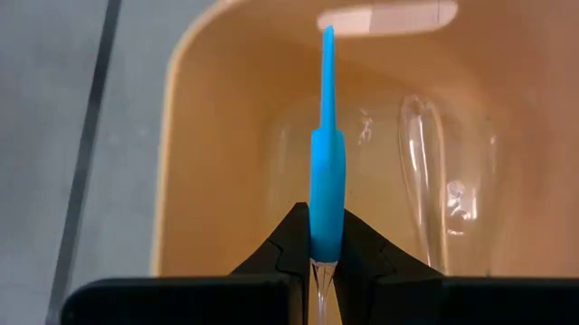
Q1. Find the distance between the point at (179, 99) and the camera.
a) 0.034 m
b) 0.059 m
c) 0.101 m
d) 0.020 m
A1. c) 0.101 m

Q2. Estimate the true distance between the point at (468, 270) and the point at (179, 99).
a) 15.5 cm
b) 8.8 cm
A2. a) 15.5 cm

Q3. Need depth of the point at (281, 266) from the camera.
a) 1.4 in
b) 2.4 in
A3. b) 2.4 in

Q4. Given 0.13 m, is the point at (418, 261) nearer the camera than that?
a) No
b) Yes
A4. b) Yes

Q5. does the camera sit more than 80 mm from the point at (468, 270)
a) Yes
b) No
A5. a) Yes

